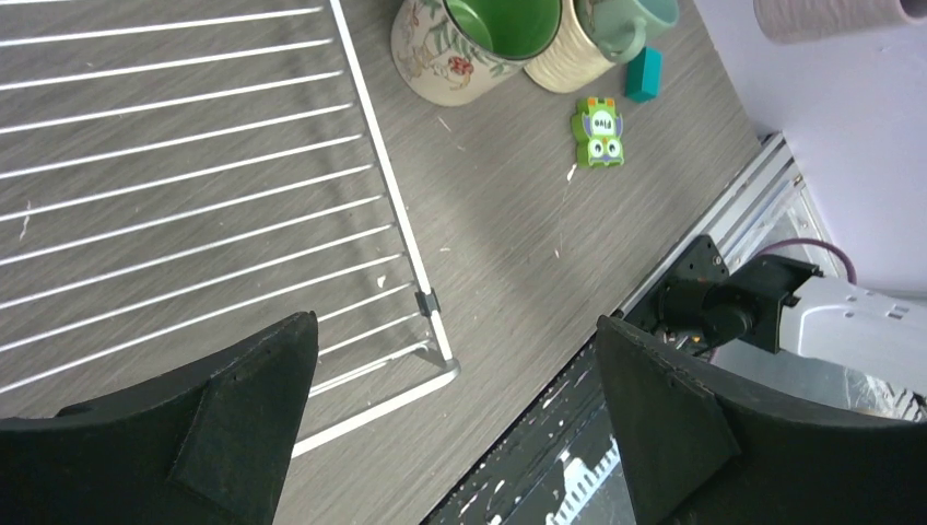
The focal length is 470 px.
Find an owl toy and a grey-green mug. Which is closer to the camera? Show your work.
Owl toy: at (597, 120), depth ≈ 48.4 cm
Grey-green mug: at (622, 22), depth ≈ 36.6 cm
Compare the depths: 36.6 < 48.4
Closer: grey-green mug
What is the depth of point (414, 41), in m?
0.364
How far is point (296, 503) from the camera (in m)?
0.378
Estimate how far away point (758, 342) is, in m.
0.429
